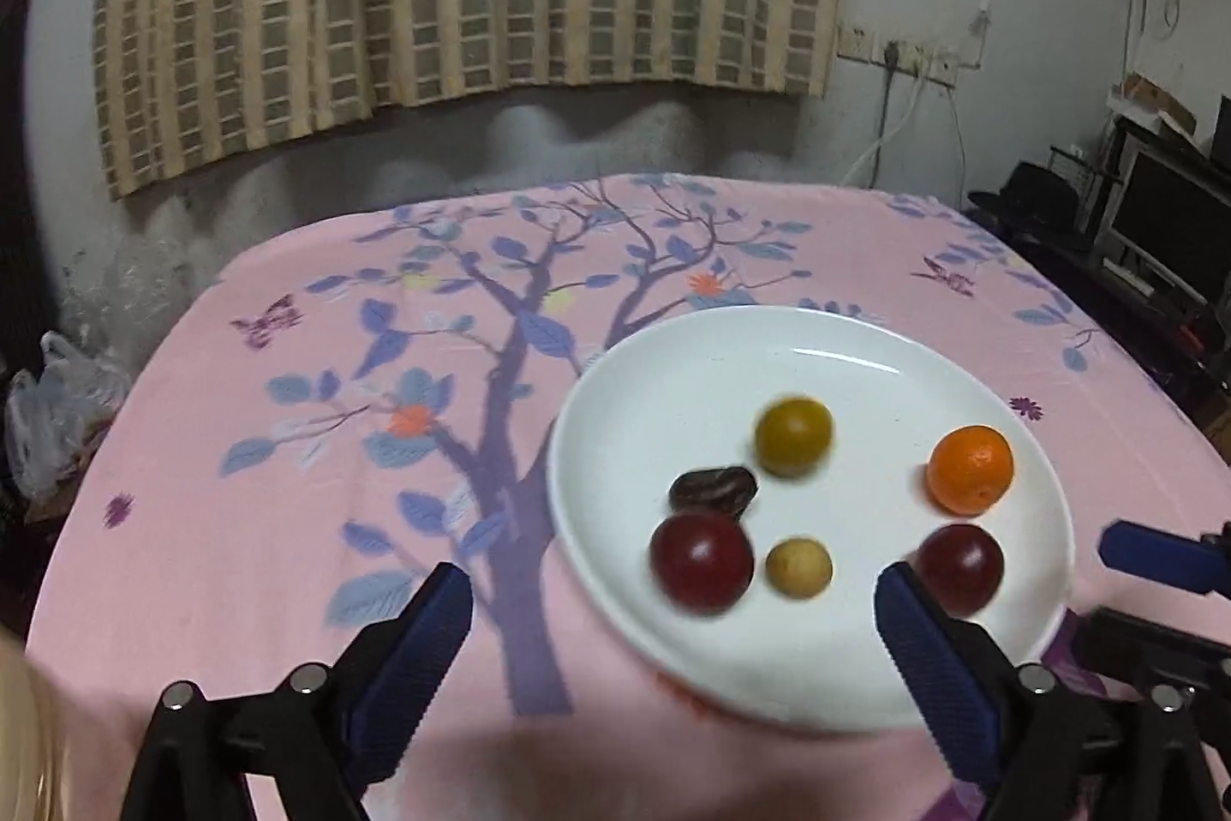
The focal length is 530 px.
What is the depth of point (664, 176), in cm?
53.6
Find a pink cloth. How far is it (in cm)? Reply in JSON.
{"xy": [338, 425], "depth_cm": 25.7}
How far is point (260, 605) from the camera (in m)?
0.173
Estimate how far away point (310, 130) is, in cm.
56.8
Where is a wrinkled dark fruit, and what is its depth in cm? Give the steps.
Location: (724, 491)
Edge pixels: (672, 484), (755, 495)
Size in the image = sqrt((755 - 672)^2 + (495 - 484)^2) = 84 px
True size: about 3.5 cm
Distance from the camera = focal length * true size / size in the image = 530 * 3.5 / 84 = 22.1 cm
